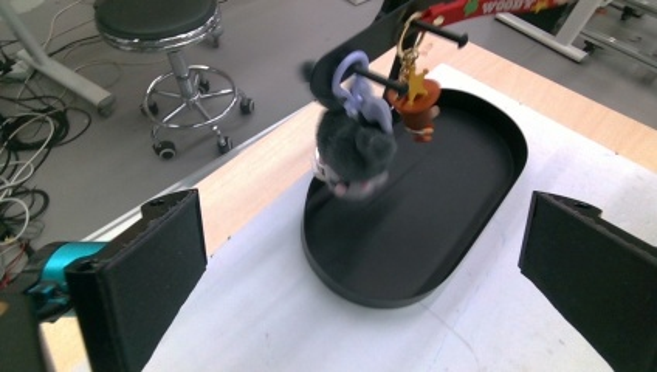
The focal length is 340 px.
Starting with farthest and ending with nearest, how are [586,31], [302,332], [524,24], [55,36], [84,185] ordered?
1. [524,24]
2. [586,31]
3. [55,36]
4. [84,185]
5. [302,332]

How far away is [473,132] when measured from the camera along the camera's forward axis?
16.60 inches

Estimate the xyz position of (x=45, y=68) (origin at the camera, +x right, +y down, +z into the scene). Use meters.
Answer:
(-1.089, -0.451, 1.284)

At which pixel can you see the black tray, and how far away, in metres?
(496, 166), 0.390 metres

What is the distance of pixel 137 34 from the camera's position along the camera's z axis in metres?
0.825

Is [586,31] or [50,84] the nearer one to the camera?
[50,84]

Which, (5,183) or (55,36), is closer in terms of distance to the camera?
(5,183)

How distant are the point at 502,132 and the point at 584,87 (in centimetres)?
153.9

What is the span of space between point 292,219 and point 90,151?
1162 mm

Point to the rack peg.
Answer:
[371, 75]

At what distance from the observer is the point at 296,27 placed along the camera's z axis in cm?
169.6

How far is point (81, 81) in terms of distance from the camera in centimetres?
125.8

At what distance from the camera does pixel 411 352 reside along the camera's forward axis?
0.273m

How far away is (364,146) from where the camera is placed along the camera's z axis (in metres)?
0.245

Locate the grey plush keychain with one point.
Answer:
(352,152)

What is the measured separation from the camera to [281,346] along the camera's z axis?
270 mm

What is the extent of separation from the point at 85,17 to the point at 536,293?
2.114m

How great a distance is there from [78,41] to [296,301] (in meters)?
1.821

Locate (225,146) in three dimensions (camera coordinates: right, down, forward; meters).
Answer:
(-0.360, -0.138, 1.171)

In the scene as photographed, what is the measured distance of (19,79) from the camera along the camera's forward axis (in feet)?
4.368
